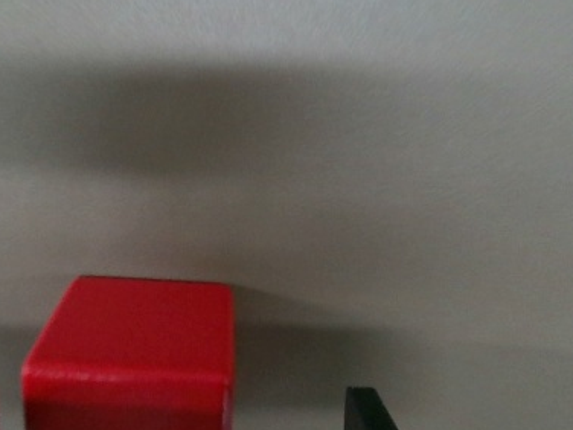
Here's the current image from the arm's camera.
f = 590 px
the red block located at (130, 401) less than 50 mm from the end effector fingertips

yes

